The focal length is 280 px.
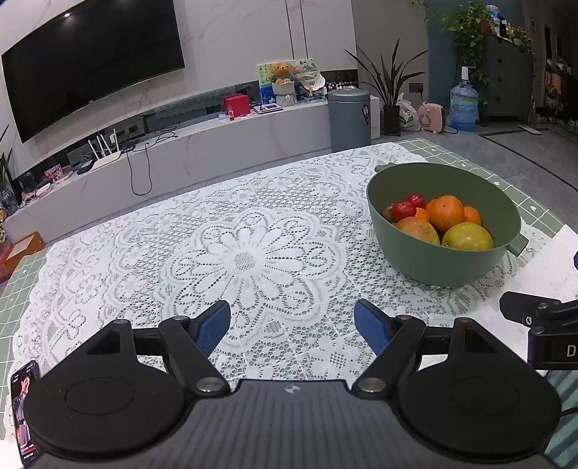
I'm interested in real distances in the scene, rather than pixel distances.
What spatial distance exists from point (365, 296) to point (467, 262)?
0.120 metres

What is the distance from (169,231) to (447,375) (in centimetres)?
47.1

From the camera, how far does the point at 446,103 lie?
215.3 centimetres

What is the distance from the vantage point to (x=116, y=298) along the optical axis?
33.4 centimetres

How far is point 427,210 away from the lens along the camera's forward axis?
1.150 ft

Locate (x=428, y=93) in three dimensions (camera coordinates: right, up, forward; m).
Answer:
(1.275, 1.297, 2.048)

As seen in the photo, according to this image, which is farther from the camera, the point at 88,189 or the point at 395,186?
the point at 88,189

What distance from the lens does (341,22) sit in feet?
4.942

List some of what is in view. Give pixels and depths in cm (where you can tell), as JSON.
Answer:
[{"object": "bin", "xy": [348, 119], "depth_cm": 144.6}, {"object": "TV bench", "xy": [180, 148], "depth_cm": 143.7}, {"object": "phone", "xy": [23, 406]}]

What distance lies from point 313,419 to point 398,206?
316 mm

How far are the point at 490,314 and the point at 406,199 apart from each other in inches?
7.98

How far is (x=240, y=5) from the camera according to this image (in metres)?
1.257

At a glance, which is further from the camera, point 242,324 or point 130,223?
point 130,223

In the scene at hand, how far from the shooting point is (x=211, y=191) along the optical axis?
0.550 m

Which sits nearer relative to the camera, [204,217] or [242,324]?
[242,324]

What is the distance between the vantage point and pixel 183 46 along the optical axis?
130.7 centimetres

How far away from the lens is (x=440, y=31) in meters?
1.679

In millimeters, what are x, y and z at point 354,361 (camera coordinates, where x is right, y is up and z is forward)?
(62, -120, 236)
